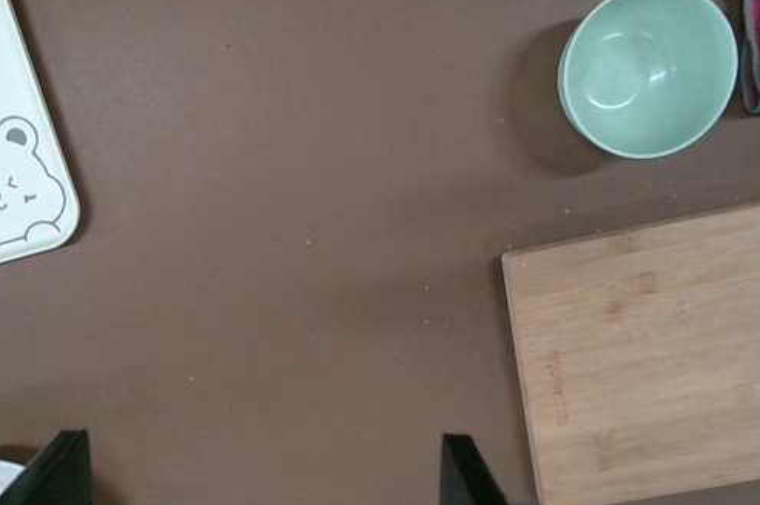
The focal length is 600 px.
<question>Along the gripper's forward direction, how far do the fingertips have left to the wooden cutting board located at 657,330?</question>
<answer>0.315 m</answer>
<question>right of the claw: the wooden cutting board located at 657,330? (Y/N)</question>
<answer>Y</answer>
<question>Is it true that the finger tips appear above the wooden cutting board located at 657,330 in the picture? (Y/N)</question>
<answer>N</answer>
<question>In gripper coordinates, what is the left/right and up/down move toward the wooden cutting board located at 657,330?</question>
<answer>right: 0.299 m; down: 0.058 m</answer>
